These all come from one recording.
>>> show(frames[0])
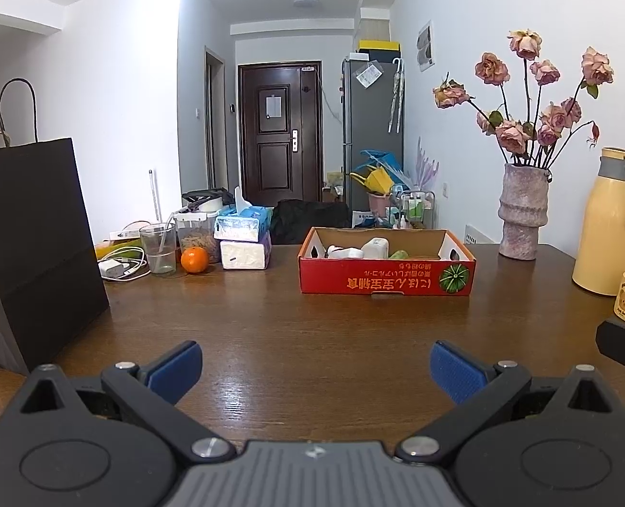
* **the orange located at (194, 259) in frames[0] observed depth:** 76.7 centimetres.
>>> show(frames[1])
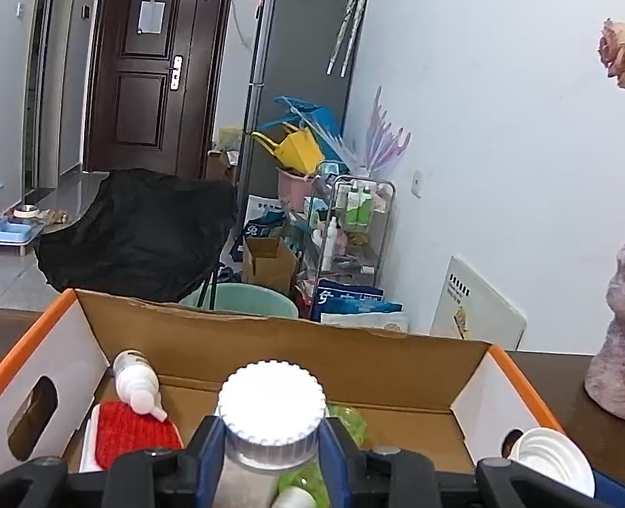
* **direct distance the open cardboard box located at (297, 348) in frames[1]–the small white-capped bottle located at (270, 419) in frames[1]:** 22.2 centimetres.
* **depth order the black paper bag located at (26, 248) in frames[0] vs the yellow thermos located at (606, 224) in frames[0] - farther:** The yellow thermos.
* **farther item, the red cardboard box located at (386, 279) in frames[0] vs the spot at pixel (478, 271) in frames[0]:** The spot at pixel (478, 271) in frames[0].
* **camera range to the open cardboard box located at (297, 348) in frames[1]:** 37.1 centimetres.
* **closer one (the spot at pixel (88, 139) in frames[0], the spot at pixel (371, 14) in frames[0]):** The spot at pixel (88, 139) in frames[0].
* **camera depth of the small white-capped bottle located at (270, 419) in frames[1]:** 15.0 centimetres.
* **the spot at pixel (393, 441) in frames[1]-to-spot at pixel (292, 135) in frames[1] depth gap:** 218.7 centimetres.
